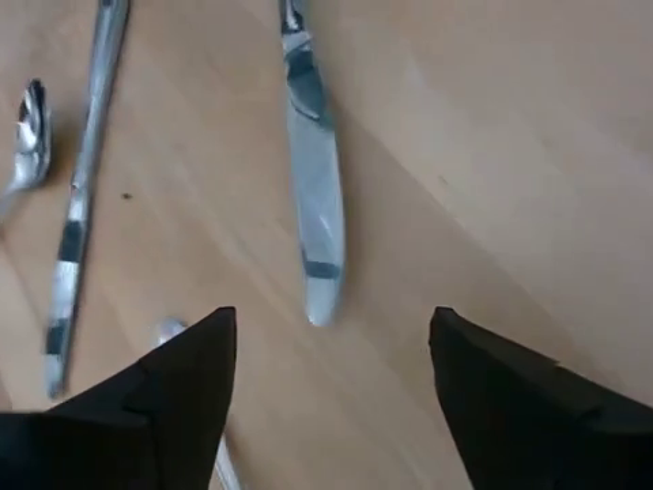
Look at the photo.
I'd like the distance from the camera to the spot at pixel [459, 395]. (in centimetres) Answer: Looks like 9.1 cm.
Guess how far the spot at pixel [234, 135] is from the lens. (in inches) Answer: The camera is 7.2 in from the spot at pixel [234, 135].
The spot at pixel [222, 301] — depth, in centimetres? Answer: The camera is 17.6 cm from the spot at pixel [222, 301].
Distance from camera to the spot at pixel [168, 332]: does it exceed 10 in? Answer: No.
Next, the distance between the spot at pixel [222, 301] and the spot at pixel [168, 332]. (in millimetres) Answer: Around 32 mm.
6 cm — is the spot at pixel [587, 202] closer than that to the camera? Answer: No.
